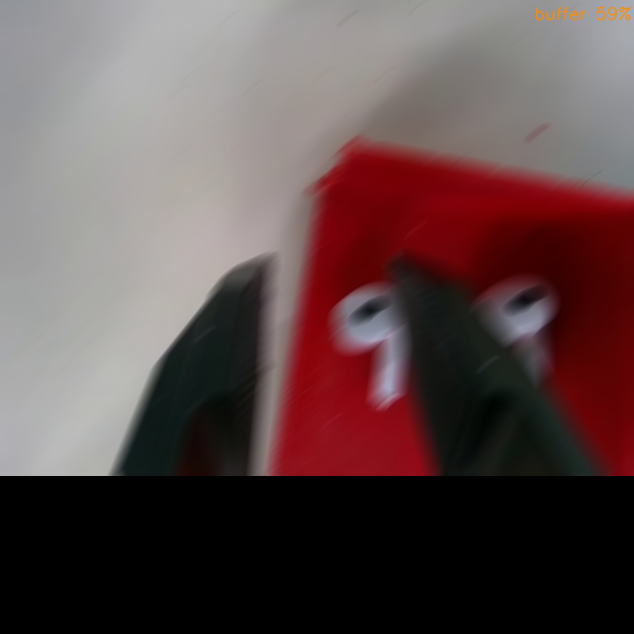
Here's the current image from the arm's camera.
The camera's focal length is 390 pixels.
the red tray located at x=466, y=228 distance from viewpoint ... 11.4 cm
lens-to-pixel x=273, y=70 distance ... 12.3 cm
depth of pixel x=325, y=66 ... 12.3 cm
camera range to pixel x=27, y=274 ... 12.0 cm
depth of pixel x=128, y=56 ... 12.4 cm
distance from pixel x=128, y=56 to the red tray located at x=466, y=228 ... 11.7 cm
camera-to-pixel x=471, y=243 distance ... 11.4 cm
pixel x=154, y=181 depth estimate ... 12.2 cm
